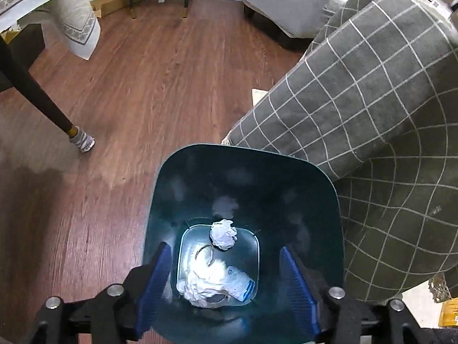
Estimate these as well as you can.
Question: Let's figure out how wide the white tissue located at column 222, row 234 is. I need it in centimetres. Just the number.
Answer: 5.5

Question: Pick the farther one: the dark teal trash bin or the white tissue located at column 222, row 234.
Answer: white tissue

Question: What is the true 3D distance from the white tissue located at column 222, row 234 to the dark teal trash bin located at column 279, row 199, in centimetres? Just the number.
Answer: 15.8

